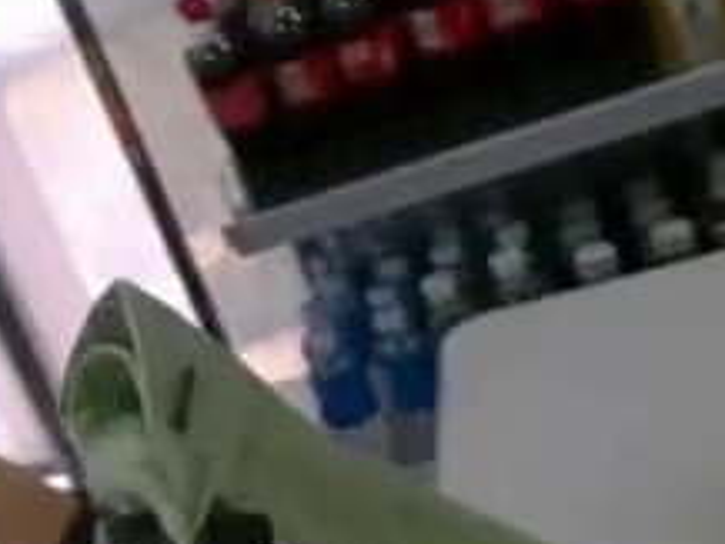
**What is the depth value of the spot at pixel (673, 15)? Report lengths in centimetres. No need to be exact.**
About 108cm.

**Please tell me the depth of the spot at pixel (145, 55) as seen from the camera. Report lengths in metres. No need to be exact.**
About 1.68m.

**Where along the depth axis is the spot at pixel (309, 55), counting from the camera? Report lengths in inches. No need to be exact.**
About 44in.

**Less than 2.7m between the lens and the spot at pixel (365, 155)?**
Yes.

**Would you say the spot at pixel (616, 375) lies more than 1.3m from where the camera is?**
No.

